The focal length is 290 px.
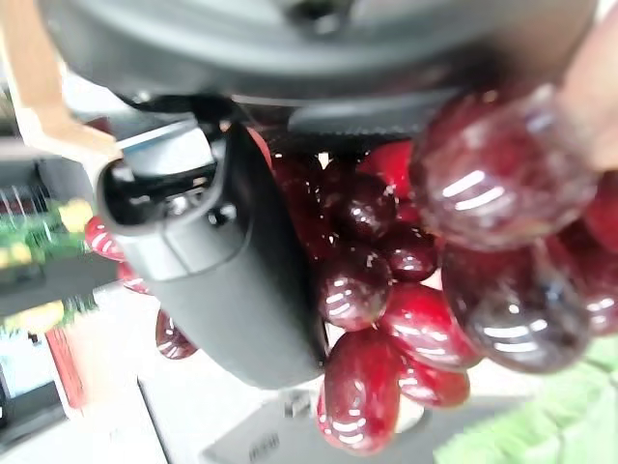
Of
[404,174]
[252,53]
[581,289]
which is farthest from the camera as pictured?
[404,174]

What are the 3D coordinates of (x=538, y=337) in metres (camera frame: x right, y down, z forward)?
(0.046, 0.019, 0.058)

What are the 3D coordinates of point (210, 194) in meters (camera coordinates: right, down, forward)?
(-0.017, -0.008, 0.051)

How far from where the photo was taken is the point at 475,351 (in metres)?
0.070

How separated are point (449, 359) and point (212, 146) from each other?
7.7 cm

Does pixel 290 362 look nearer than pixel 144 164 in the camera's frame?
No

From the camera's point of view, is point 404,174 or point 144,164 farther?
point 404,174

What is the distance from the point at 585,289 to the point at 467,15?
0.213ft

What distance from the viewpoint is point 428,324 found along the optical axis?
7.7 centimetres

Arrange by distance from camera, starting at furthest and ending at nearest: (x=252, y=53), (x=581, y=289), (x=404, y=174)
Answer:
(x=404, y=174), (x=581, y=289), (x=252, y=53)

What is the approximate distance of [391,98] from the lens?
5.3cm

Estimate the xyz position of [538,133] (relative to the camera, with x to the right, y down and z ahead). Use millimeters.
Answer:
(35, -16, 44)

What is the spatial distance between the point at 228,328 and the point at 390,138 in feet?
0.208

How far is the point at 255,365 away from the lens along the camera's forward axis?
0.076 metres

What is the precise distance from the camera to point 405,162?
84 millimetres

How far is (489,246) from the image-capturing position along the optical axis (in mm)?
53

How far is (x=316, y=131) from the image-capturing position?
7.3 centimetres

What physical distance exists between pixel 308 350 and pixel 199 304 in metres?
0.033

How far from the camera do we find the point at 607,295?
68mm

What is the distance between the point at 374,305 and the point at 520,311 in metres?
0.029

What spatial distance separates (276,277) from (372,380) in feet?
0.134

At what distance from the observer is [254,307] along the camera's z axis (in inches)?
2.53
